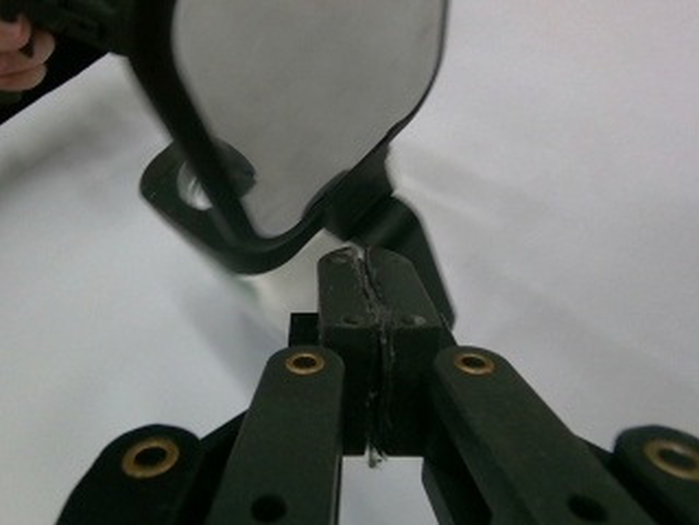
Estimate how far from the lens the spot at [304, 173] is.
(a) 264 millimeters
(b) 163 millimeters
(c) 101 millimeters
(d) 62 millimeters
c
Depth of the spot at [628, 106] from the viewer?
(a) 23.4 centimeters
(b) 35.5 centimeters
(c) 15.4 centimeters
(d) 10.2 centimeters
a
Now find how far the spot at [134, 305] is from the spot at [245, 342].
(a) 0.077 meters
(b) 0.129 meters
a
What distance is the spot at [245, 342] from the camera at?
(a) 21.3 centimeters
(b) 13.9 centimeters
a
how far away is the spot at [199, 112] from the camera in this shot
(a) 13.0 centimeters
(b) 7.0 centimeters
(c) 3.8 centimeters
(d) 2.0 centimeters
b
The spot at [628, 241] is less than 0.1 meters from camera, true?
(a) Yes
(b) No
b
